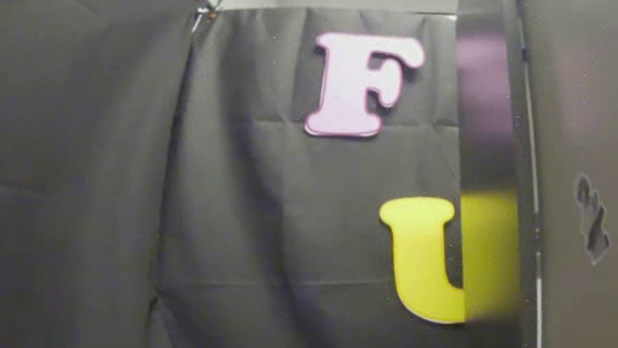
For the point at (164, 259) and the point at (409, 337), which is farther from the camera?
A. the point at (164, 259)
B. the point at (409, 337)
Answer:
A
How far is the point at (316, 269) away from the point at (164, 259)?
A. 63.4 cm
B. 170.5 cm
C. 104.0 cm
D. 38.7 cm
Answer:
D
Checking: how far is the point at (207, 132) from my camera right now?
A. 51.1 cm
B. 93.6 cm
C. 171.4 cm
Answer:
B
